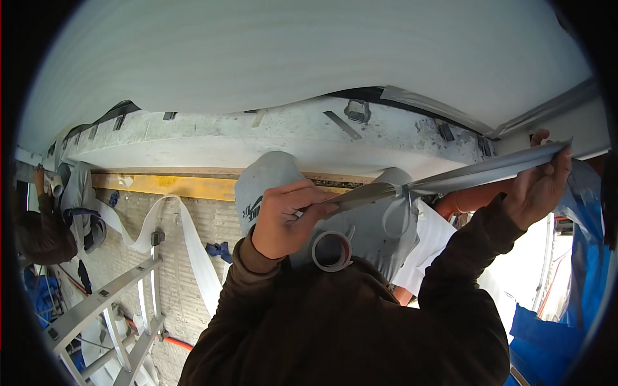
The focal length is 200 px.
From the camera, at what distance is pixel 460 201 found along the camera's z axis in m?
0.702

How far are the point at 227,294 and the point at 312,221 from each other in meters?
0.200

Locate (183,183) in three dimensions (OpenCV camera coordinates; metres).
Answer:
(-0.568, -0.066, 0.714)

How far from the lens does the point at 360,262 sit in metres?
0.452

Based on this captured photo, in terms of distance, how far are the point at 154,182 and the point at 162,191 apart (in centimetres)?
9.4

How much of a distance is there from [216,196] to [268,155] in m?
0.399

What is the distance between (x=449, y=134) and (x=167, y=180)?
3.598ft

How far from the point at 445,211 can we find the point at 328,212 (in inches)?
31.89

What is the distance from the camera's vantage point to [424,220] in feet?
2.360

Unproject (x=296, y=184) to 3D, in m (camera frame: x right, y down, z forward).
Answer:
(-0.023, -0.017, 0.239)

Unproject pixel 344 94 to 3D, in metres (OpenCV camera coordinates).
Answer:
(0.070, -0.247, 0.418)

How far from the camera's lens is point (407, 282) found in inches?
31.06

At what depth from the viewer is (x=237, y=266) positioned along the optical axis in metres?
0.255

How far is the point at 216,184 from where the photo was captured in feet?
2.406

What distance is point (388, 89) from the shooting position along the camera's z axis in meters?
0.353

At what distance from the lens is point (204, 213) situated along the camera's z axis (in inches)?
29.28

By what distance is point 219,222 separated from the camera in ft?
2.433

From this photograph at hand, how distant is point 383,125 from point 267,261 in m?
0.388
